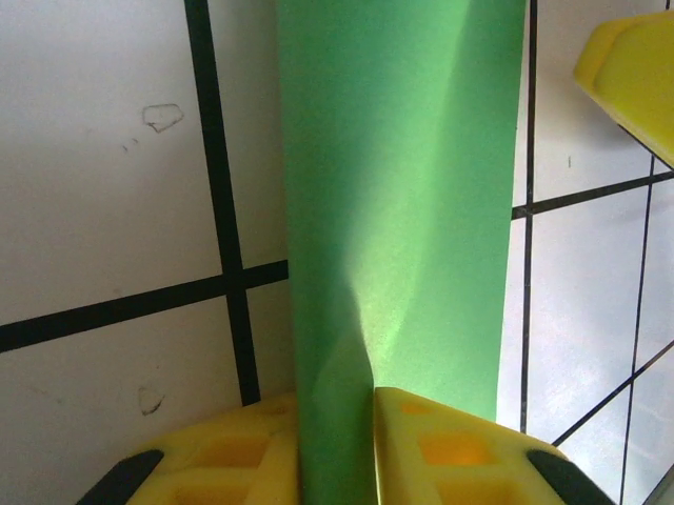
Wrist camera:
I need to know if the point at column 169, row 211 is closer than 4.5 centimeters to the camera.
No.
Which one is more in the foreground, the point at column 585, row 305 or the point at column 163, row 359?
The point at column 163, row 359.
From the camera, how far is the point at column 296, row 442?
6.8 centimeters.
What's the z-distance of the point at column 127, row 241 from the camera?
6.7 centimeters.
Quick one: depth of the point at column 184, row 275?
7.3 centimeters.
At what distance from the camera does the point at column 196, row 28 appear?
6.9 centimeters.
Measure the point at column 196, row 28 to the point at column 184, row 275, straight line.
4.2 centimeters.
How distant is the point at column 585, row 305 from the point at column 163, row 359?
16.2 centimeters.
